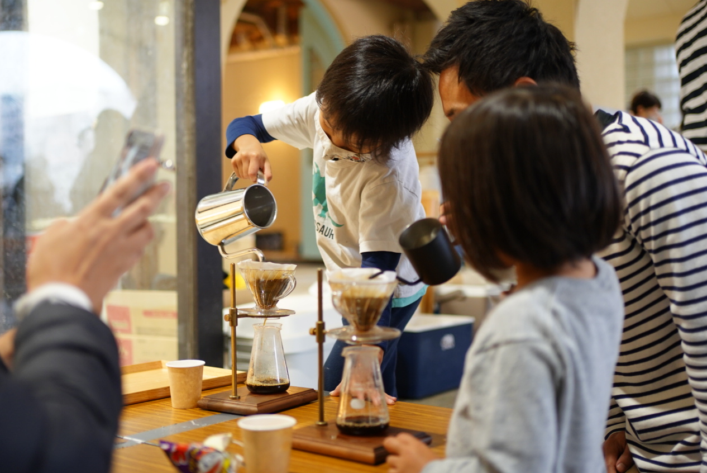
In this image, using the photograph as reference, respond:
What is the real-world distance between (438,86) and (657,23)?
8.17 m

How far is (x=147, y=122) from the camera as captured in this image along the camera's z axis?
2.84m

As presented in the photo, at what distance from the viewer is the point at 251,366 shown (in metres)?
1.45

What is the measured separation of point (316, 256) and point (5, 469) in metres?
10.5

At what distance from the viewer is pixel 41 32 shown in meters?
2.47

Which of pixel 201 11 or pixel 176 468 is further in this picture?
pixel 201 11

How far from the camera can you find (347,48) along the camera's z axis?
1.64 m

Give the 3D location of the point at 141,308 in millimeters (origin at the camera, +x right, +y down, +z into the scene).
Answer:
(-844, 285, 2875)

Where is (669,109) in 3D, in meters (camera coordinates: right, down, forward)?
(3.90, -1.57, 8.96)

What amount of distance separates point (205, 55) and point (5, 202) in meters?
0.97

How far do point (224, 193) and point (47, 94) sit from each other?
1394 mm

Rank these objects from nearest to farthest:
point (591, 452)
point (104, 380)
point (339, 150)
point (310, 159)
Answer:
point (104, 380) < point (591, 452) < point (339, 150) < point (310, 159)

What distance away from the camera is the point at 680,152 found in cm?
109

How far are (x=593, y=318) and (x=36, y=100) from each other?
2.22 m

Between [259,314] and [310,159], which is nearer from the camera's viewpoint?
[259,314]

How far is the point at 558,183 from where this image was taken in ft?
2.57

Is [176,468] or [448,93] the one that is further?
[448,93]

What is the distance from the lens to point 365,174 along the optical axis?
5.50 ft

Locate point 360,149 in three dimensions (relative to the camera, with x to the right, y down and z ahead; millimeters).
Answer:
(15, -193, 1604)

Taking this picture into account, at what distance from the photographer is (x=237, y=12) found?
17.9 feet

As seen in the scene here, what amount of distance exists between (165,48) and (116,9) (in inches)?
8.9

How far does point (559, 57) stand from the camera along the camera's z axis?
1.32m

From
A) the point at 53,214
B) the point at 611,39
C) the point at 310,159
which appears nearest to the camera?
the point at 53,214
